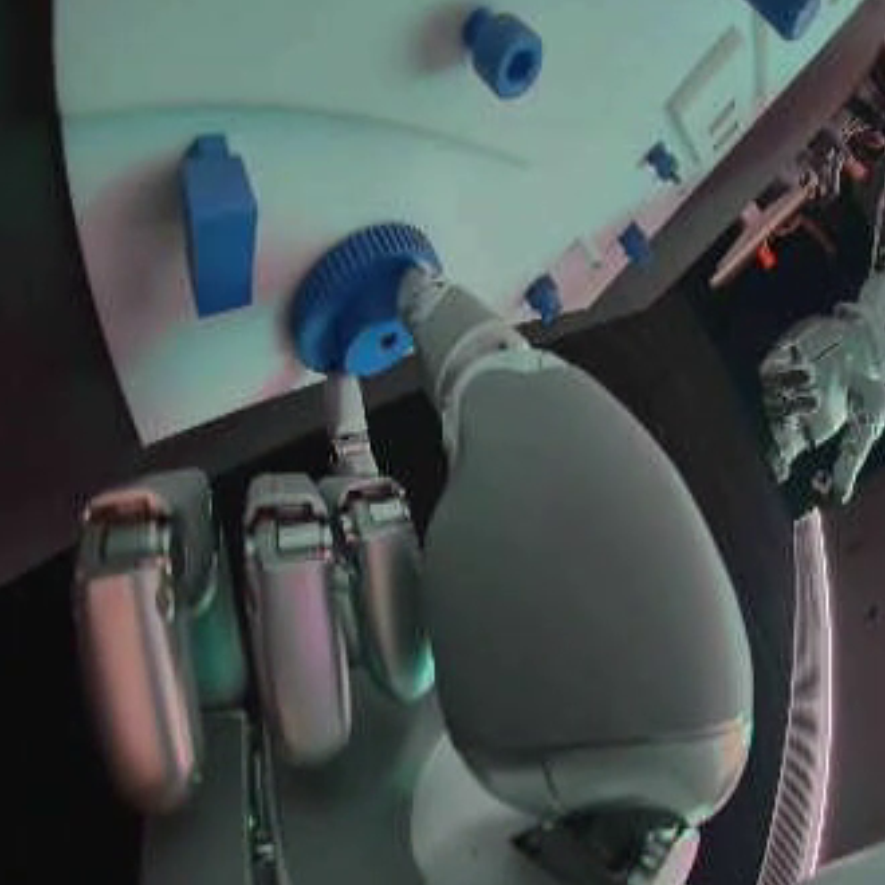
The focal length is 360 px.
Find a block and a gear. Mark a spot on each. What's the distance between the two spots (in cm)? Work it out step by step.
Block: at (215, 218), depth ~ 4.9 cm
Gear: at (363, 299), depth ~ 11.7 cm
Offset across the image ~ 1.4 cm
Depth offset = 11.7 - 4.9 = 6.8 cm
Total distance = sqrt(offset across the image**2 + depth offset**2) = sqrt(1.4**2 + 6.8**2) = 6.9 cm
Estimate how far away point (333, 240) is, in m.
0.101
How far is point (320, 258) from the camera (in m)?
0.105
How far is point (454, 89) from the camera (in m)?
0.071
